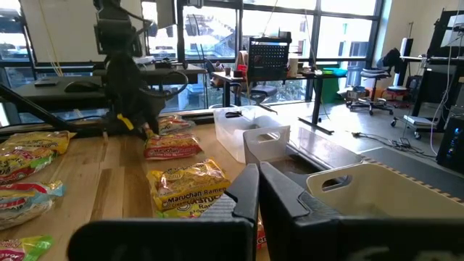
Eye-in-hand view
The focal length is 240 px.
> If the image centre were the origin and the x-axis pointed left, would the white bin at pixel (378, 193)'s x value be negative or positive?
negative
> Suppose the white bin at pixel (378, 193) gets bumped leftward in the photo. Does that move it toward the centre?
yes
